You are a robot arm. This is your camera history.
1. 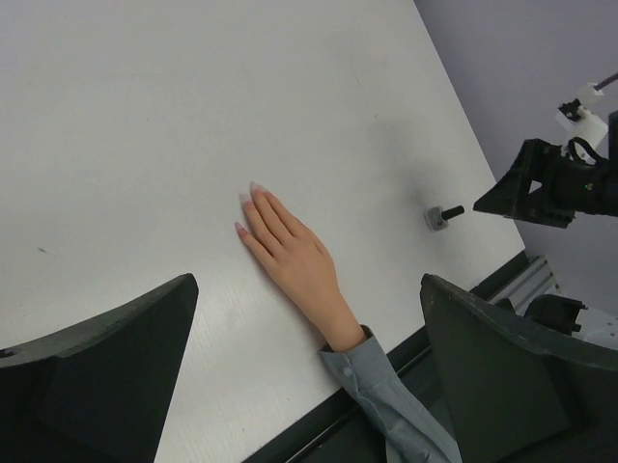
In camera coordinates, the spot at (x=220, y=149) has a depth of 473 millimeters.
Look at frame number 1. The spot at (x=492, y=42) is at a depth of 776 millimeters.
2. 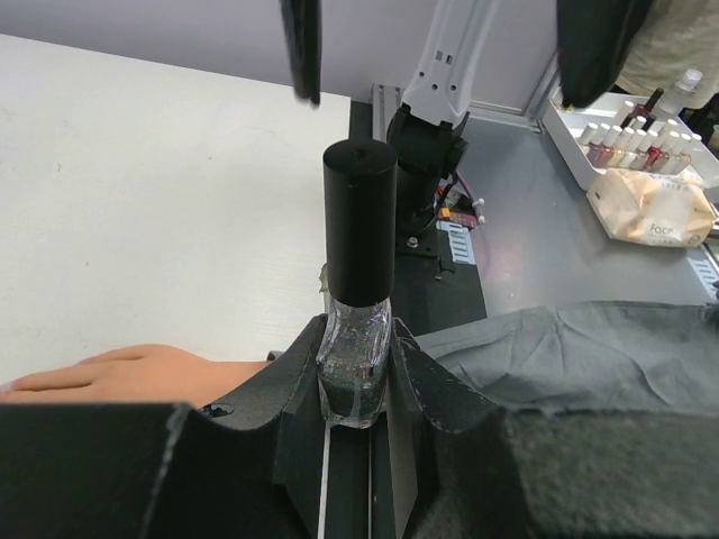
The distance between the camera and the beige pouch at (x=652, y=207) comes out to 596 millimeters.
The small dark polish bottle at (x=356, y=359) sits 110 millimeters from the camera.
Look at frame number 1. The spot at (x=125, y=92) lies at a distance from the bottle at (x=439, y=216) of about 497 millimeters.
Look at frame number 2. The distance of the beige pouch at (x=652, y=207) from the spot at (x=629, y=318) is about 243 millimeters.
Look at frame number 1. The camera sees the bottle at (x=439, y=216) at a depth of 641 millimeters.
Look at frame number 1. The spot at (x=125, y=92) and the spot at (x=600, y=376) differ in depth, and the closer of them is the spot at (x=600, y=376).
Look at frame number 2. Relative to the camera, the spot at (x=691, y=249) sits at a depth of 644 millimeters.
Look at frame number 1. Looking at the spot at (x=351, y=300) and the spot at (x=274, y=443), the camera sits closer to the spot at (x=274, y=443).
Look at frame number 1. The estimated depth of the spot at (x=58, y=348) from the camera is 75 millimeters.
